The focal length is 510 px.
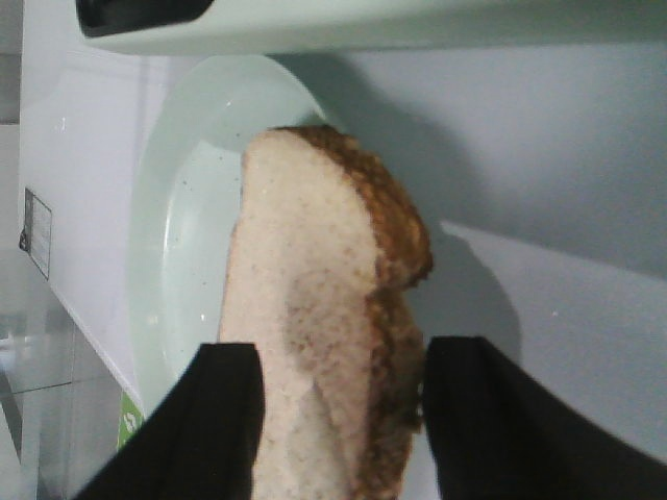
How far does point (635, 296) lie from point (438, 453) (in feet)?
0.172

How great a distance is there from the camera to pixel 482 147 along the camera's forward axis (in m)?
0.132

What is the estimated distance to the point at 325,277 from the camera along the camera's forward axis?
12.2 centimetres

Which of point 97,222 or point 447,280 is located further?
point 97,222

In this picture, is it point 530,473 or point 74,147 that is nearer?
point 530,473

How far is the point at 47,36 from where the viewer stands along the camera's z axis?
0.493m

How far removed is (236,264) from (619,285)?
10.4cm

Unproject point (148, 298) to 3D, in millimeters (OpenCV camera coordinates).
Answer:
(-96, 32, 271)

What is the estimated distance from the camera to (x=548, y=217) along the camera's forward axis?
0.120m

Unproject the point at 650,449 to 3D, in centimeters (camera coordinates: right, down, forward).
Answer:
(6.5, 4.3, 10.5)

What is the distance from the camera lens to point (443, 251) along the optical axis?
14.0cm

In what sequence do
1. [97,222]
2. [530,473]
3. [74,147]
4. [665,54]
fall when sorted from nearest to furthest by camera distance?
1. [530,473]
2. [665,54]
3. [97,222]
4. [74,147]

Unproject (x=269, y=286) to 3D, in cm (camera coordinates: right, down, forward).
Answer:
(-1.7, 1.4, 14.3)

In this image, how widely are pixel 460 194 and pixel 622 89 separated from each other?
0.142ft

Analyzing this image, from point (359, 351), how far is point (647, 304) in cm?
6.0

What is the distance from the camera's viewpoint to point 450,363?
99 millimetres

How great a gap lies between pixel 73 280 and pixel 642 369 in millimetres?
425

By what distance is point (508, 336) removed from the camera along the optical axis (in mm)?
128

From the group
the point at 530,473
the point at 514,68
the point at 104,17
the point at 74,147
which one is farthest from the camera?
the point at 74,147

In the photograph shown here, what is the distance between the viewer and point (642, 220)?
0.106m

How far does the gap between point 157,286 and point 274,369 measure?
15.2 cm

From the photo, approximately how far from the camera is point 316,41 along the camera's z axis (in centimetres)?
10.3

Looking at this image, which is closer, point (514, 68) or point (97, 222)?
point (514, 68)
